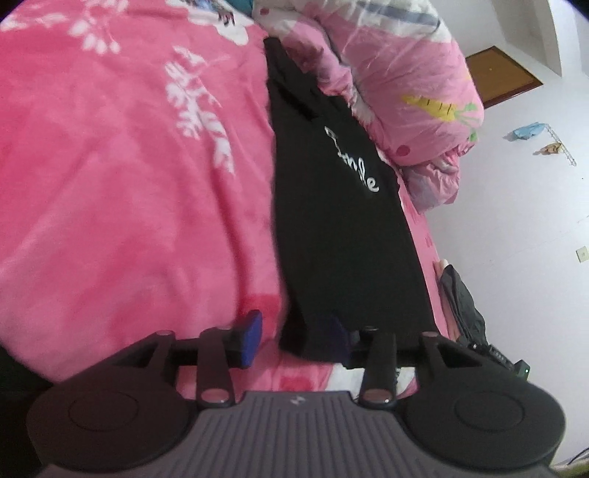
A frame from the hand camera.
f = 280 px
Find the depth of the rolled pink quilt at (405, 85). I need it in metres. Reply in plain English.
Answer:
Measured from the camera, the rolled pink quilt at (405, 85) is 0.582 metres away.
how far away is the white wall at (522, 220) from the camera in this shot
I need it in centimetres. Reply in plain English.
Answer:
The white wall at (522, 220) is at a depth of 127.6 centimetres.
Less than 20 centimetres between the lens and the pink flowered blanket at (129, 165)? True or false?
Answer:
True.
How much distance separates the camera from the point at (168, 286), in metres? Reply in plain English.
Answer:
From the viewpoint of this photo, the point at (168, 286) is 0.124 metres away.
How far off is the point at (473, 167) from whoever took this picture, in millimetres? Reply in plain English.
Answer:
The range from the camera to the point at (473, 167) is 1581 millimetres.
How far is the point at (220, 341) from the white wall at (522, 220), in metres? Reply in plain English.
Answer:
From the point at (220, 341) to the white wall at (522, 220) it is 1.865 metres.
